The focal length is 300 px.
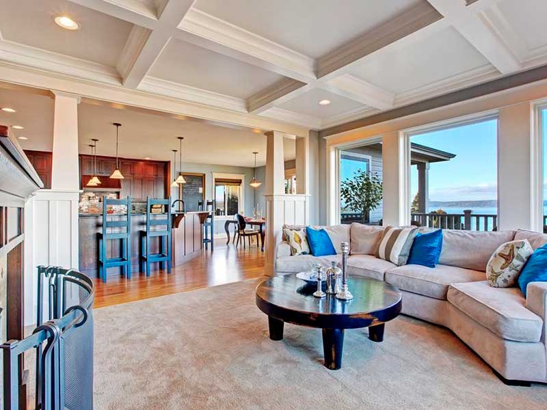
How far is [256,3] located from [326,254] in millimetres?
2988

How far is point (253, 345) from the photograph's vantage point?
240 cm

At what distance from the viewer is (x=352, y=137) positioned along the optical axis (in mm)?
5008

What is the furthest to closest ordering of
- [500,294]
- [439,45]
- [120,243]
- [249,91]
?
[120,243]
[249,91]
[439,45]
[500,294]

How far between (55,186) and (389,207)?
167 inches

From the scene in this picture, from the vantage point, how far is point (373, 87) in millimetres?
3898

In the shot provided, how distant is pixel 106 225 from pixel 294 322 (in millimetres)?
3699

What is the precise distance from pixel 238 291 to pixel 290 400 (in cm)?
226

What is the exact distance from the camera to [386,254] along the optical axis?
362 cm

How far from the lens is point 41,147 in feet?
23.8

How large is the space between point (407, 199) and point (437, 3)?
2.75 metres

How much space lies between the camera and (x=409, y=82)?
3.70 m

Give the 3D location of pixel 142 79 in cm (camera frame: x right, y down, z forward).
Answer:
(-145, -139, 331)

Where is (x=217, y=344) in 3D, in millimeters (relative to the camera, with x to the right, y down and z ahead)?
(-454, 1134, 2438)

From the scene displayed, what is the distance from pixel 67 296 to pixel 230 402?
1082 mm

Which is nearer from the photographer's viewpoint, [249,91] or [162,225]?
[249,91]

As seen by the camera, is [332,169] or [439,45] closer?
[439,45]

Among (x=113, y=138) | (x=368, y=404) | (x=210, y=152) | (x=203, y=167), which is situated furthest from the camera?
(x=203, y=167)

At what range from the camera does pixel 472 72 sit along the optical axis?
333cm

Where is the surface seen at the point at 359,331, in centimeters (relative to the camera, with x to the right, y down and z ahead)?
(76, 113, 266)

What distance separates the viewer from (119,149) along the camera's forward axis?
7949mm

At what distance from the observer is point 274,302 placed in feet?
7.27

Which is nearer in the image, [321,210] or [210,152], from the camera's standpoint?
[321,210]
